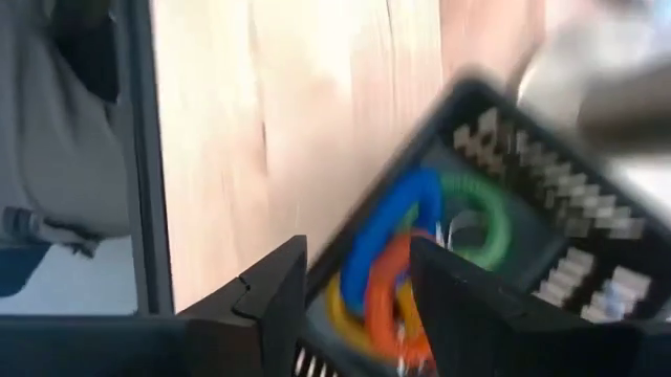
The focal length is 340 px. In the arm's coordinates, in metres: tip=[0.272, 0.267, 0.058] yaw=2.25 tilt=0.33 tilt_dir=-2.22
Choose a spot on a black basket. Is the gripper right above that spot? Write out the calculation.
Black basket: at (600, 228)
Spot straight below the gripper: (366, 238)
Gap right in the picture ≈ 0.099 m
Gap up in the picture ≈ 0.001 m
Picture right, in the arm's axes = (cos(yaw), sin(yaw)) = (cos(2.25), sin(2.25)) = (-0.628, 0.778)
Picture up, in the arm's axes = (-sin(yaw), cos(yaw)) = (-0.778, -0.628)
Move = gap right · picture right + gap up · picture up = 0.099 · (-0.628, 0.778) + 0.001 · (-0.778, -0.628) = (-0.063, 0.076) m
New position = tip + move = (0.272, 0.267) + (-0.063, 0.076) = (0.209, 0.343) m
Distance to move = √((-0.063)² + 0.076²) = 0.099 m
Lined up (within 0.02 m)? 0.099 ≥ 0.02, so no
